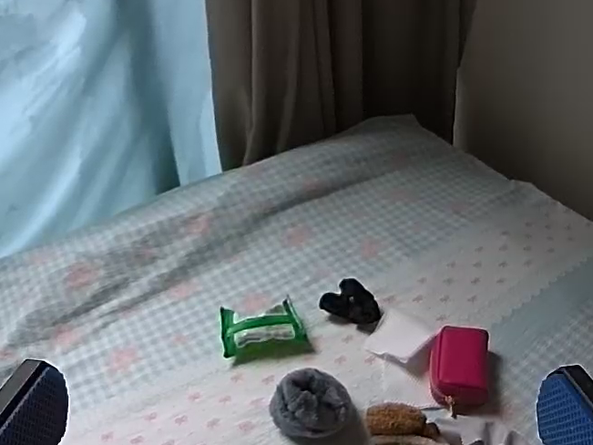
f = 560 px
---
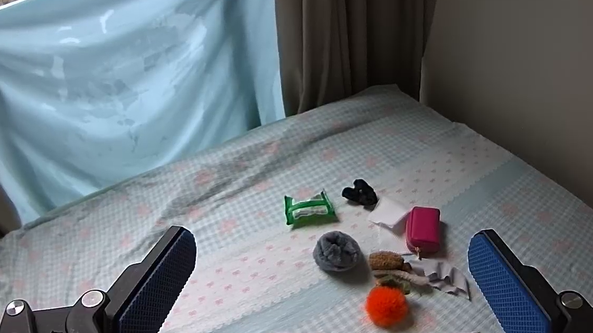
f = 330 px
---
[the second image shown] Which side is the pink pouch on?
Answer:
right
